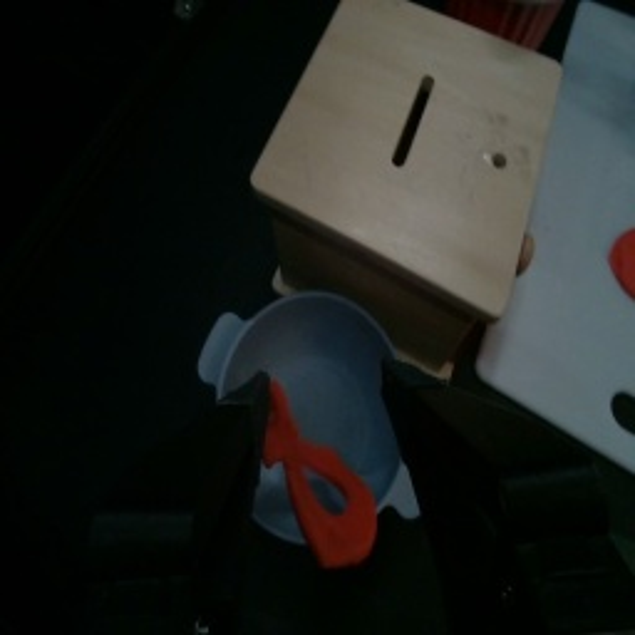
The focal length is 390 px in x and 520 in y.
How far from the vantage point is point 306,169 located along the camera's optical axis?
0.685 ft

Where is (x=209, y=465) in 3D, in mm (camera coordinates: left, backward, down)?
(24, -83, 23)

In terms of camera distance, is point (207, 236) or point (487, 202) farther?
point (207, 236)

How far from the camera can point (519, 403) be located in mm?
302

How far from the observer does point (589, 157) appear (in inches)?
14.93

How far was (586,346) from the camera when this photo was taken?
0.315 m

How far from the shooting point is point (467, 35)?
22.6 cm

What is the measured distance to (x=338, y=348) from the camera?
300 millimetres

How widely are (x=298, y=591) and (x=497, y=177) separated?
0.232 meters

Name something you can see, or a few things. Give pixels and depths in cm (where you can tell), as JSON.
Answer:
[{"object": "dough strip", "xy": [318, 489]}, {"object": "wooden box", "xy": [410, 157], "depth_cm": 20.5}, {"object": "bowl", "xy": [303, 380], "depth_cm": 30.7}]

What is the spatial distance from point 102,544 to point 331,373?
0.244 metres

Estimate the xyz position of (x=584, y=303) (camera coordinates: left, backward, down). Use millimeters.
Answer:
(-225, -327, -12)

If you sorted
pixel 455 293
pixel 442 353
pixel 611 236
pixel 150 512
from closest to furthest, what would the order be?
pixel 150 512 < pixel 455 293 < pixel 442 353 < pixel 611 236

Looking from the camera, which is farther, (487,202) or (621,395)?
(621,395)

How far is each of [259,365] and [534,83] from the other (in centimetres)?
22.1

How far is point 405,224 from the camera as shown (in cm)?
19.5

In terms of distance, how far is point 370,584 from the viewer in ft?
0.876

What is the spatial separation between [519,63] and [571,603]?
221 mm
